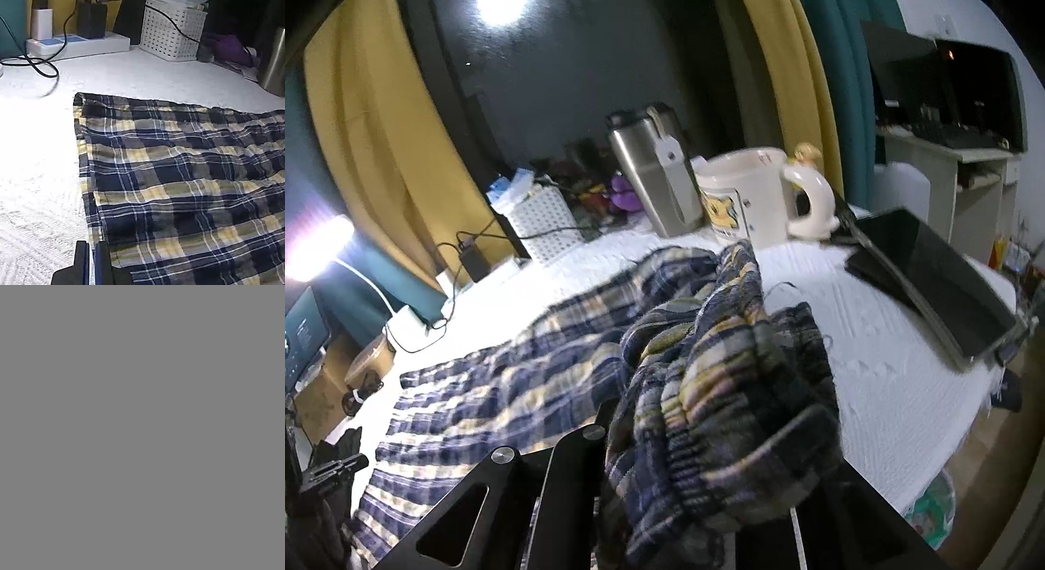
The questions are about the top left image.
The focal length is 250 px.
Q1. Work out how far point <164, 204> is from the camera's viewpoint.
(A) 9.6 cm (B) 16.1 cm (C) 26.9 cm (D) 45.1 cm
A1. B

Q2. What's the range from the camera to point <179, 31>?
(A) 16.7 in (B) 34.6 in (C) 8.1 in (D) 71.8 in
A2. A

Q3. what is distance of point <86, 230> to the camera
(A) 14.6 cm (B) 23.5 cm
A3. A

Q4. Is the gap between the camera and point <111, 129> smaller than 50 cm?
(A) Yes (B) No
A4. A

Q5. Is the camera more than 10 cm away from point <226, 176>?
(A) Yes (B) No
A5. A

